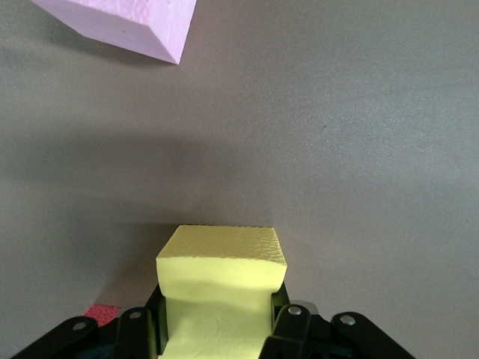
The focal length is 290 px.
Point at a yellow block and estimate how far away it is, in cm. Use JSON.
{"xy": [220, 273], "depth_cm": 12.1}
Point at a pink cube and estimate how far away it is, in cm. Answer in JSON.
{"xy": [150, 28], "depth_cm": 11.5}
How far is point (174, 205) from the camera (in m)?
0.184
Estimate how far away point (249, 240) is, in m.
0.150
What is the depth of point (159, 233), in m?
0.187
